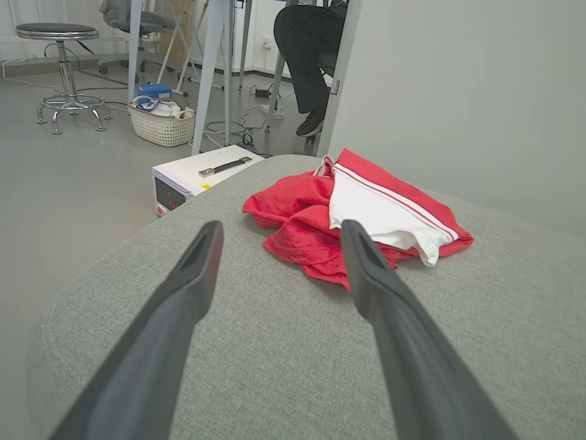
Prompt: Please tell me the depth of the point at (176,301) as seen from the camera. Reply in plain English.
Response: The distance between the camera and the point at (176,301) comes out to 0.071 meters.

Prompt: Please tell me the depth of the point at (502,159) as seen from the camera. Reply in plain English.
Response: The distance between the camera and the point at (502,159) comes out to 0.661 meters.

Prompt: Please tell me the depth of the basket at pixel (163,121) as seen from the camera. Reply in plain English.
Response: The distance between the camera and the basket at pixel (163,121) comes out to 1.308 meters.

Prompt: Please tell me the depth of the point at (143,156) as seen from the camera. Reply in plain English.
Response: The distance between the camera and the point at (143,156) comes out to 1.310 meters.

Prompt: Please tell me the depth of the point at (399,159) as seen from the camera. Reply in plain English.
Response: The distance between the camera and the point at (399,159) comes out to 0.760 meters.

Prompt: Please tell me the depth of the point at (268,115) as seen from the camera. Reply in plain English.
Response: The distance between the camera and the point at (268,115) comes out to 1.738 meters.

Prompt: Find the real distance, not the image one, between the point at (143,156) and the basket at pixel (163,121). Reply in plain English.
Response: Straight-line distance, the point at (143,156) to the basket at pixel (163,121): 0.181 meters.

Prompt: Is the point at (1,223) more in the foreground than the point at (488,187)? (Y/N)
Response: N

